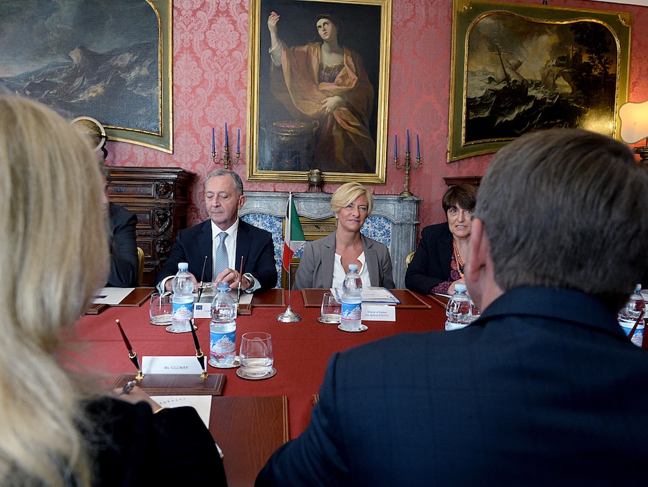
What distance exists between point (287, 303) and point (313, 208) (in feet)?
9.50

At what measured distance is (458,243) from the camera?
3.33 m

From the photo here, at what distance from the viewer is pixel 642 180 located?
0.83m

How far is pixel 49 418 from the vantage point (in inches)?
22.0

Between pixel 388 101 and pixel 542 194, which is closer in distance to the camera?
pixel 542 194

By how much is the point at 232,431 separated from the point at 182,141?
470cm

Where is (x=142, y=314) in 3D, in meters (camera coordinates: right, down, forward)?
(-0.86, 0.33, 2.26)

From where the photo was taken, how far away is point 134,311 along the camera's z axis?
7.57ft

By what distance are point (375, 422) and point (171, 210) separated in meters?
4.33

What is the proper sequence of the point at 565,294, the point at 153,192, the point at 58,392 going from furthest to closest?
1. the point at 153,192
2. the point at 565,294
3. the point at 58,392

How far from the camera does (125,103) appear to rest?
518 cm

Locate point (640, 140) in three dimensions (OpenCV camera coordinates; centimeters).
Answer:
(368, -119, 563)

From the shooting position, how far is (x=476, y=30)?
5.58 meters

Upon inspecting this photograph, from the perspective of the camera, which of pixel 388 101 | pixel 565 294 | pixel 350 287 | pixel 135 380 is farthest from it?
pixel 388 101

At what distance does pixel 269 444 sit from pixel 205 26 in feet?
17.0

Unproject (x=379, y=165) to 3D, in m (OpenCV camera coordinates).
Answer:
(0.64, -0.91, 5.60)

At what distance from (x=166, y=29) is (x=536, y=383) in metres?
5.51

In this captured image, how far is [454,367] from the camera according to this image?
0.75m

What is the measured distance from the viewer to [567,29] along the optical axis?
5.74m

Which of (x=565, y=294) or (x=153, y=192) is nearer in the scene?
(x=565, y=294)

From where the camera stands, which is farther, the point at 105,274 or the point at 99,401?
the point at 105,274

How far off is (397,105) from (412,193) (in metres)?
1.03

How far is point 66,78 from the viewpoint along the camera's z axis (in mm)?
5088
